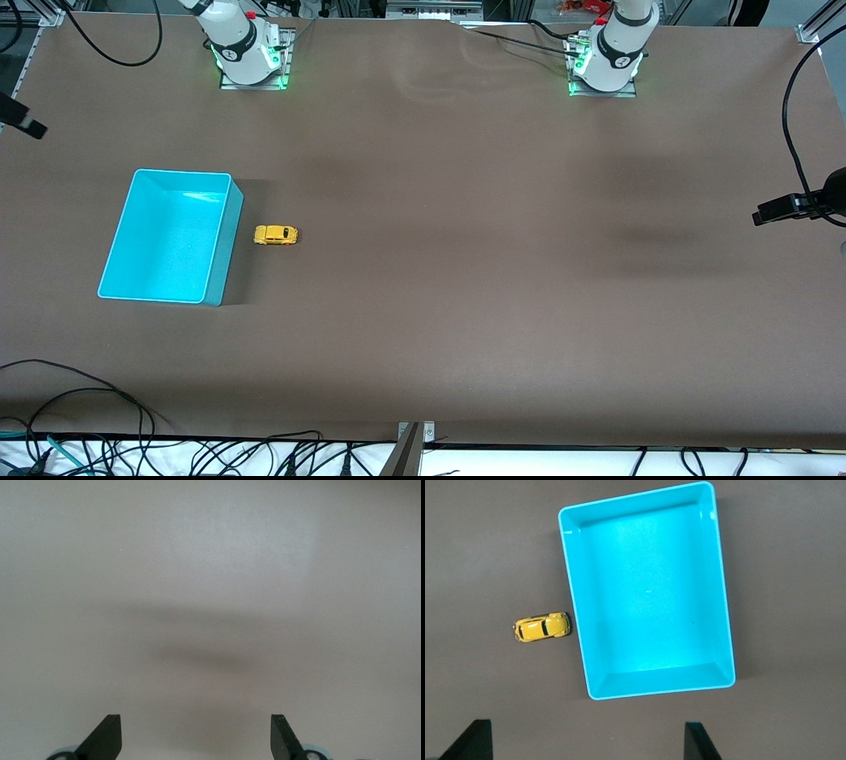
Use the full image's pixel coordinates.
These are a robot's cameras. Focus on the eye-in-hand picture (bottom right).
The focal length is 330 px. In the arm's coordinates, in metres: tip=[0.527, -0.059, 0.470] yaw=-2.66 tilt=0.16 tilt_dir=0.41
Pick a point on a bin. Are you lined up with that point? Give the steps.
Bin: at (573, 592)
Going straight down, the gripper lands at: (643, 616)
Gap right in the image ~ -0.108 m
Gap up in the image ~ 0.050 m
Image right, in the arm's axes = (cos(yaw), sin(yaw)) = (cos(-2.66), sin(-2.66)) = (-0.886, -0.463)
Image up, in the arm's axes = (-sin(yaw), cos(yaw)) = (0.463, -0.886)
Move = gap right * image right + gap up * image up = -0.108 * (-0.886, -0.463) + 0.050 * (0.463, -0.886) = (0.119, 0.006) m
Target = tip + move = (0.527, -0.059) + (0.119, 0.006) = (0.646, -0.053) m
Distance to move = sqrt(0.119**2 + 0.006**2) = 0.119 m
Lined up (within 0.02 m)? 0.119 >= 0.02, so no
